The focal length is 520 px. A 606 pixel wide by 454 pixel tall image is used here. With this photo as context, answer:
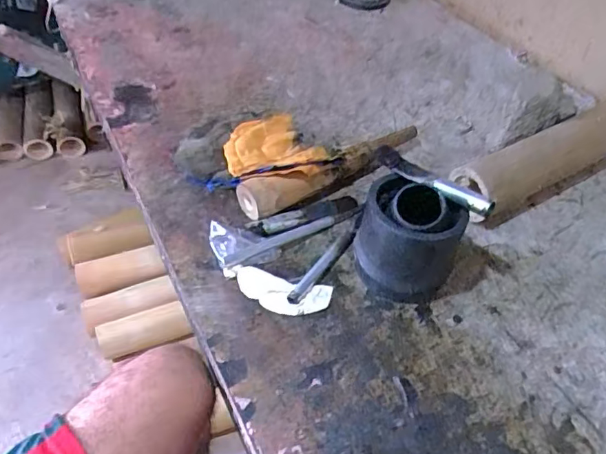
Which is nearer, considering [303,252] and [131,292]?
[303,252]

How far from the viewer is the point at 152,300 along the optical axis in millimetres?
1052

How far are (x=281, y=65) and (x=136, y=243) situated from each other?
521 mm

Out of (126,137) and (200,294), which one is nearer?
(200,294)

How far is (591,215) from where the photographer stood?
0.678 meters

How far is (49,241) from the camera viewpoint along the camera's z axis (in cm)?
124.5

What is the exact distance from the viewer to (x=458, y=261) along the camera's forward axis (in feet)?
1.978

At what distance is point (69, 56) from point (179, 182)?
0.544m

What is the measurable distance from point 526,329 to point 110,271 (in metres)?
0.849

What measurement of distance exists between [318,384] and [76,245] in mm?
867

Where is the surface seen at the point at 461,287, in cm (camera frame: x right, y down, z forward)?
(17.9, 6.8, 58.6)

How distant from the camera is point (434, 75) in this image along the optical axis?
2.914ft

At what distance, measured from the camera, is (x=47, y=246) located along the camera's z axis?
48.69 inches

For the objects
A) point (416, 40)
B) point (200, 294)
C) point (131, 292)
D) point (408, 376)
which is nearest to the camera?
point (408, 376)

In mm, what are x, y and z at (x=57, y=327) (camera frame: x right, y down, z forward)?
(-534, 218, 1147)

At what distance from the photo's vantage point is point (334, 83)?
86.8 cm

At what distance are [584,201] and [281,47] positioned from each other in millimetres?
546

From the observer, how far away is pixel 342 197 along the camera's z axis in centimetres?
67.0

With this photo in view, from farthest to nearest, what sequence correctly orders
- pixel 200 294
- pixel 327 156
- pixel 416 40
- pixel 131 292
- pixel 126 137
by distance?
pixel 131 292
pixel 416 40
pixel 126 137
pixel 327 156
pixel 200 294

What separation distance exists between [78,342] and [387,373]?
84.5 cm

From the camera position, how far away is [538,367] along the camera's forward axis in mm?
521

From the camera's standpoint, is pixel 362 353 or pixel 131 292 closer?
pixel 362 353

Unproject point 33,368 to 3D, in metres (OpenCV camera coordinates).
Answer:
(-0.545, 0.286, 1.065)
